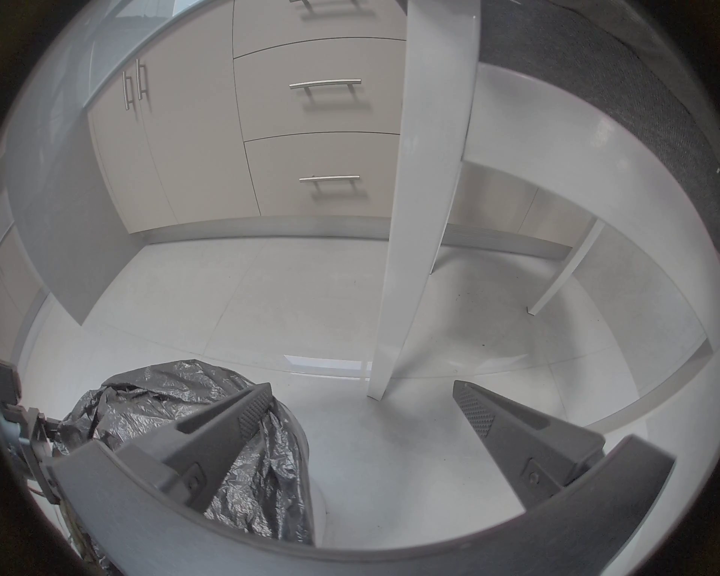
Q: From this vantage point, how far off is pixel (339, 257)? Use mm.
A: 579 mm
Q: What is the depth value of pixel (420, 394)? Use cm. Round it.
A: 31 cm
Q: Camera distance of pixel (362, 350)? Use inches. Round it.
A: 15 in
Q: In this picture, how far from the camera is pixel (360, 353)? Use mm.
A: 372 mm
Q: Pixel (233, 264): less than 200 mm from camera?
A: No
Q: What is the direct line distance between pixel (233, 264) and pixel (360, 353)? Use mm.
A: 483 mm
